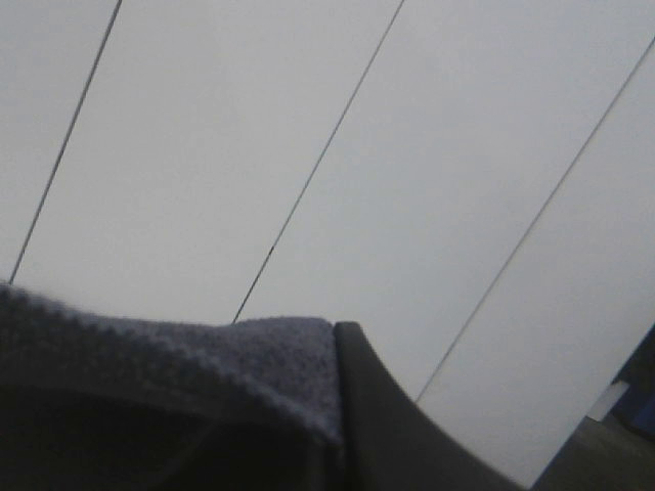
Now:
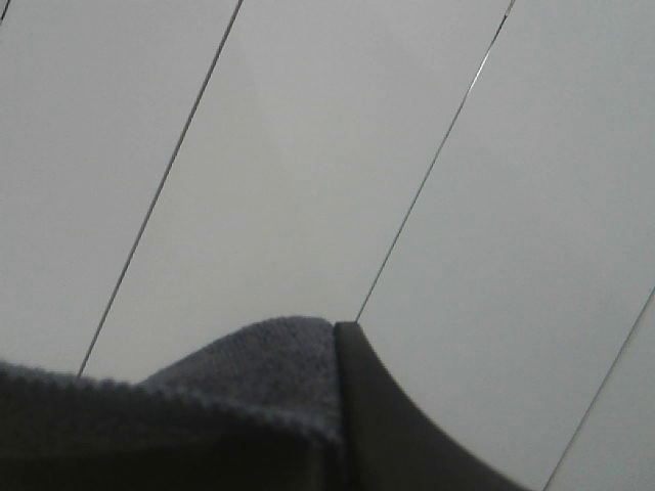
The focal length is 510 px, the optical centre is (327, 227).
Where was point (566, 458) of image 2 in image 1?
[462, 326]
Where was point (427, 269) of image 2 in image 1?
[357, 163]
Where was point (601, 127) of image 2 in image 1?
[526, 34]
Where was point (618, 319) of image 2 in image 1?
[519, 212]
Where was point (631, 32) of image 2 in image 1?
out of view
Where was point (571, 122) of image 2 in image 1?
[500, 27]
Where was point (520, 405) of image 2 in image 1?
[428, 283]
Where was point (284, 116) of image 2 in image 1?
out of view
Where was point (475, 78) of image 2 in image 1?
out of view
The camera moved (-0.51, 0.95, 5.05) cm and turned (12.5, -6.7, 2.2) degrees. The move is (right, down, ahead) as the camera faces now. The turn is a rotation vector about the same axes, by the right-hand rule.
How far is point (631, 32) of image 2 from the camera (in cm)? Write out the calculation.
In image 1: out of view, so can't triangulate
Depth ≈ 69.2 cm
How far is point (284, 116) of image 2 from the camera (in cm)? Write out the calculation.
In image 1: out of view, so can't triangulate
Depth ≈ 66.6 cm
